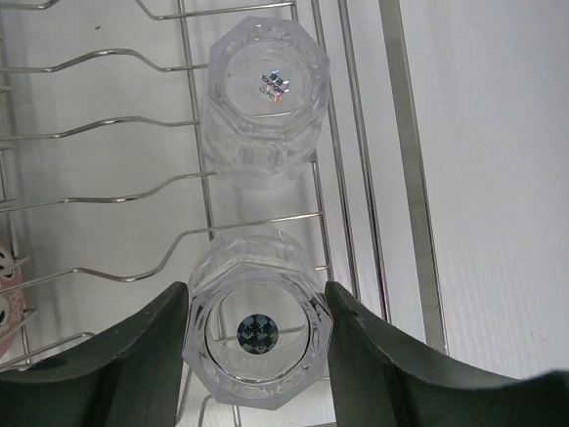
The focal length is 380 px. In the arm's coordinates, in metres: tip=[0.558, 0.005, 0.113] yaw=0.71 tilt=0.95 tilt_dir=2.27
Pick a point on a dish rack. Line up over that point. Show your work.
Dish rack: pixel (3, 142)
Spot straight below the gripper: (257, 289)
Error right in the picture ≈ -0.153 m
Error up in the picture ≈ 0.083 m
Picture right, in the arm's axes = (cos(yaw), sin(yaw)) = (cos(0.71), sin(0.71)) = (0.758, 0.652)
Picture up, in the arm's axes = (-sin(yaw), cos(yaw)) = (-0.652, 0.758)
Move = error right · picture right + error up · picture up = -0.153 · (0.758, 0.652) + 0.083 · (-0.652, 0.758) = (-0.170, -0.037) m
New position = tip + move = (0.558, 0.005) + (-0.170, -0.037) = (0.388, -0.032) m
Distance to move = √((-0.170)² + (-0.037)²) = 0.174 m
Lined up to begin with (within 0.02 m)? 0.174 ≥ 0.02, so no
